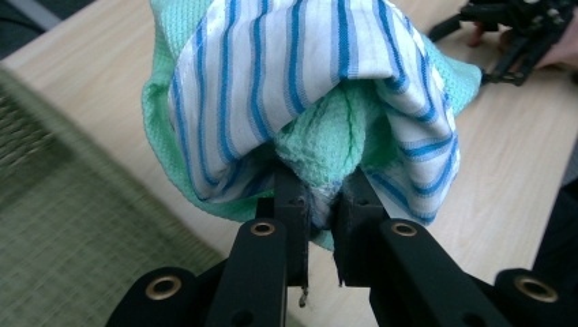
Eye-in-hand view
- measured depth of the striped towel located at (x=286, y=75): 0.075 m.
- farther one between the spot at pixel (x=510, y=222) and the spot at pixel (x=291, y=93): The spot at pixel (x=510, y=222).
- dist the striped towel located at (x=286, y=75) to the spot at pixel (x=198, y=179): 0.045 m.
